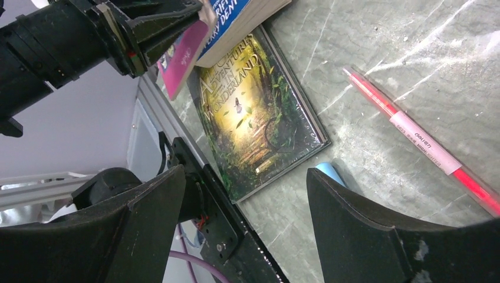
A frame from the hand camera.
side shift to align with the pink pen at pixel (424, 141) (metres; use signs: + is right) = 0.11
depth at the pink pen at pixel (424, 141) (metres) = 0.16
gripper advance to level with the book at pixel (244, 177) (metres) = 0.07
